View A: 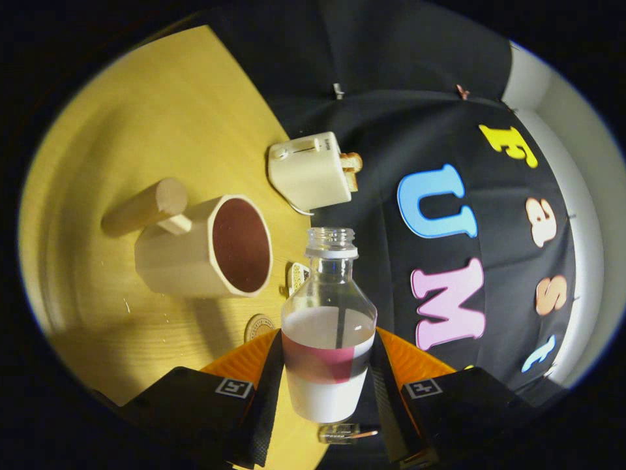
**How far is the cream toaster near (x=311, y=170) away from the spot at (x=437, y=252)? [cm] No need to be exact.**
54cm

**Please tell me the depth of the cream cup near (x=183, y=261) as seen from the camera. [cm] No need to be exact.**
12cm

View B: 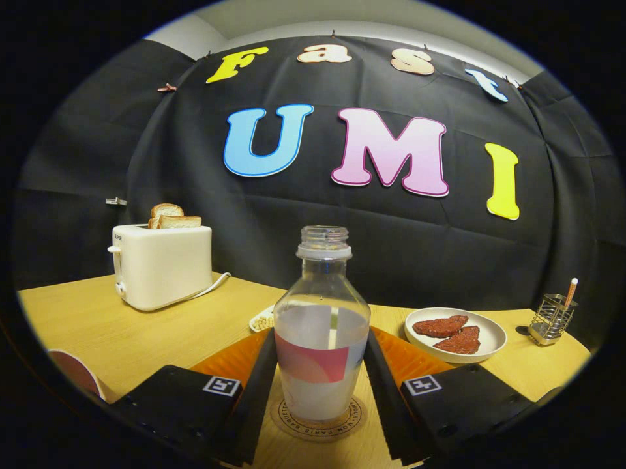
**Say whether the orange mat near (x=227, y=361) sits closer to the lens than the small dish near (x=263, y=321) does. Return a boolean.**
true

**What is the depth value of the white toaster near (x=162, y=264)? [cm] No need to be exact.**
32cm

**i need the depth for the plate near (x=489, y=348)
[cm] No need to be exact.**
19cm

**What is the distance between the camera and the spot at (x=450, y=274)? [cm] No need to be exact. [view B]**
51cm

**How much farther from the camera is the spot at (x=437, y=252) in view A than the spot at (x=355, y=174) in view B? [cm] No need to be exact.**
10cm

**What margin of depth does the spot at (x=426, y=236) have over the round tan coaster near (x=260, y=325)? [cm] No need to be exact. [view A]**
41cm

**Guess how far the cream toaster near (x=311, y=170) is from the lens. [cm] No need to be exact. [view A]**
44cm

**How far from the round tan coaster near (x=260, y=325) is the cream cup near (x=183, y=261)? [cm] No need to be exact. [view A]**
20cm

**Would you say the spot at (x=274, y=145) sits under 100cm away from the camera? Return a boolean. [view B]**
true

